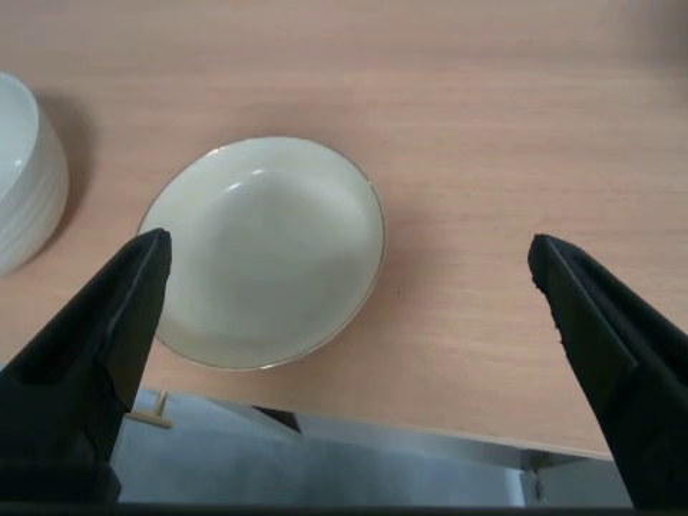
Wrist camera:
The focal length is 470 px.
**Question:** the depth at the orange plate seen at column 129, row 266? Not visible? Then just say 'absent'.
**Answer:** absent

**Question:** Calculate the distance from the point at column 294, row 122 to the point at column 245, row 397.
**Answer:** about 17.9 centimeters

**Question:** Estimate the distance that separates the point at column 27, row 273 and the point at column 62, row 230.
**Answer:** about 3.3 centimeters

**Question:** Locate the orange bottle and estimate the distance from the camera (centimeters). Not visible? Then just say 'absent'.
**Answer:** absent

